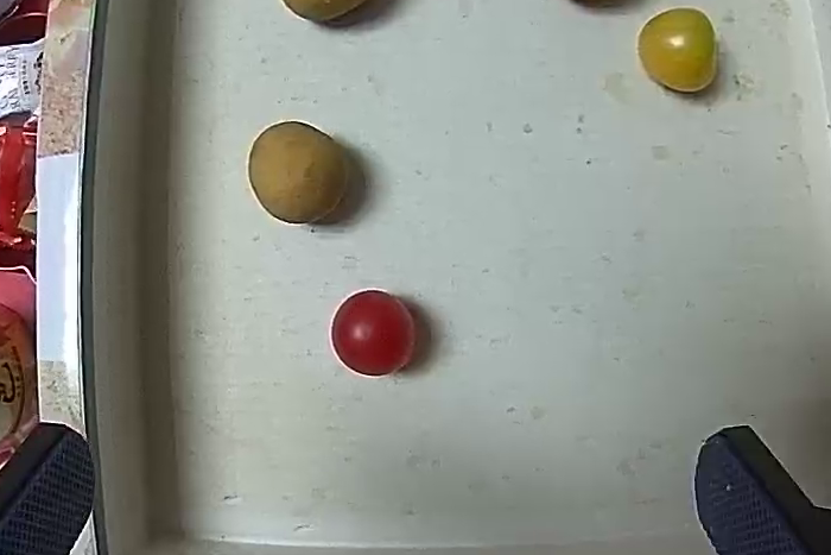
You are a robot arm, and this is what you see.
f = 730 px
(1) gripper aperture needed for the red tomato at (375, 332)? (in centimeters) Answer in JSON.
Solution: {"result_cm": 2.0}
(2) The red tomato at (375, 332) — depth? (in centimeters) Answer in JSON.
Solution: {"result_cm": 17.2}
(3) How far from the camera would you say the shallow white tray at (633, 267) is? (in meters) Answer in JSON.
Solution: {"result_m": 0.189}
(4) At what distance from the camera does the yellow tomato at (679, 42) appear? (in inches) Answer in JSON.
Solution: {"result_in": 7.0}
